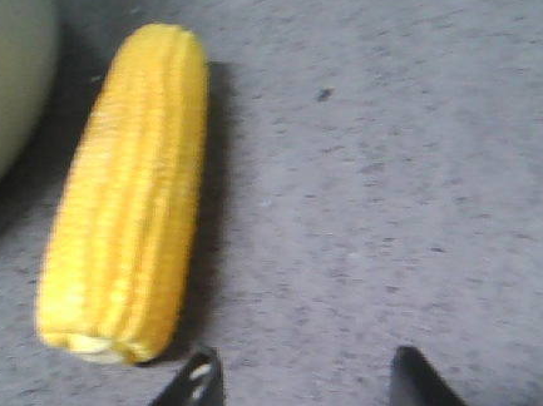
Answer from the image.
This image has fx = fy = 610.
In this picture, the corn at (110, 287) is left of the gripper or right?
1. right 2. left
2.

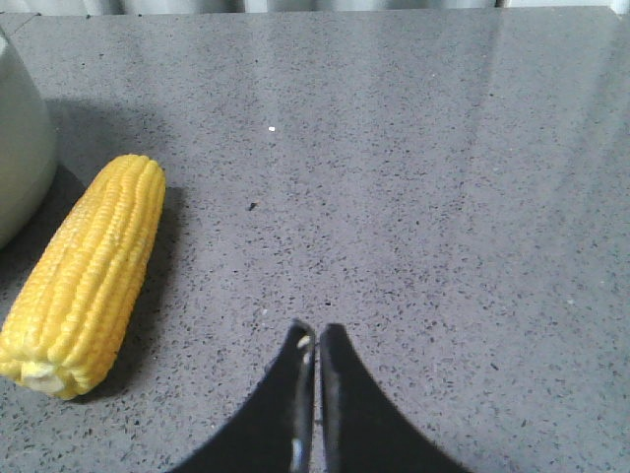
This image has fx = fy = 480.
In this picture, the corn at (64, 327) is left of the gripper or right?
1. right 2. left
2.

